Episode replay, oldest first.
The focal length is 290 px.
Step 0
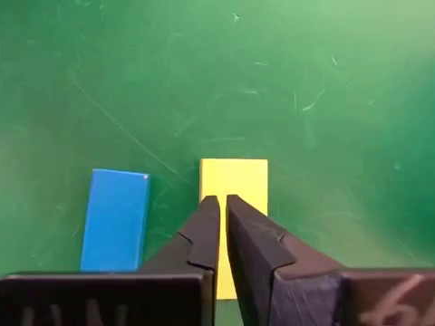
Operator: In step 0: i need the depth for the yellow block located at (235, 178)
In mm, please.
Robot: Around 129 millimetres
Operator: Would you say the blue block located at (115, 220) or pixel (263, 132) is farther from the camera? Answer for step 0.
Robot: Pixel (263, 132)
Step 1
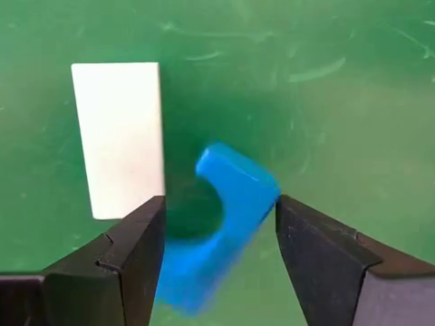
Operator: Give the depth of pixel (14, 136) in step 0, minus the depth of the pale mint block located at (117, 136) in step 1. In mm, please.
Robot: 27 millimetres
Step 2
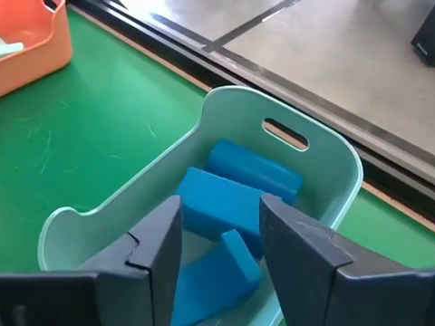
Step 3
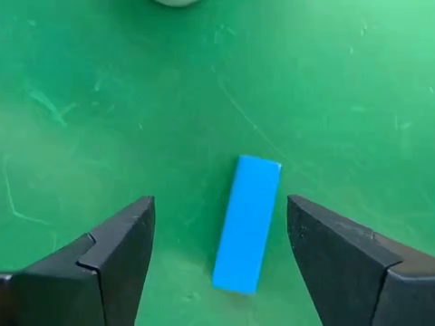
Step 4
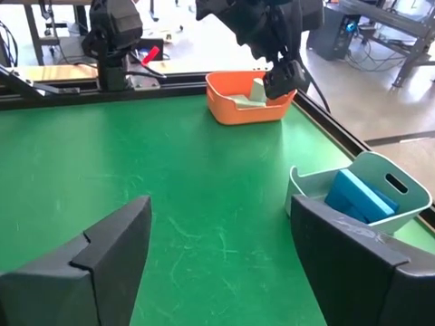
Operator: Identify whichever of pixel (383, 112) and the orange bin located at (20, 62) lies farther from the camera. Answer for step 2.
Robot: Pixel (383, 112)
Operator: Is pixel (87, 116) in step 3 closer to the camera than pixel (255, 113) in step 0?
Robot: No
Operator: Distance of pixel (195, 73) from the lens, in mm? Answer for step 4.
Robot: Around 640 millimetres
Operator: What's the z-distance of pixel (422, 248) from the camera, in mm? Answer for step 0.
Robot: Around 153 millimetres
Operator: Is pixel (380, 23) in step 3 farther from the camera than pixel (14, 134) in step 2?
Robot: No
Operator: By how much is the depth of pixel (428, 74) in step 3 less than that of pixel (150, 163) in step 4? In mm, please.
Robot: 232 millimetres
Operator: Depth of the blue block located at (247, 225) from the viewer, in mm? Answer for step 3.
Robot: Around 166 millimetres
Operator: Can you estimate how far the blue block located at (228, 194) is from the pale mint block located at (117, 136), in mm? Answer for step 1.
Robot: Around 47 millimetres
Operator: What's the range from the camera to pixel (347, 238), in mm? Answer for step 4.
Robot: Around 75 millimetres
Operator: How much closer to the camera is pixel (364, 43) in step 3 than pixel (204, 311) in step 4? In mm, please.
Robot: 81 millimetres
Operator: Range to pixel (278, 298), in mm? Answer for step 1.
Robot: Around 167 millimetres
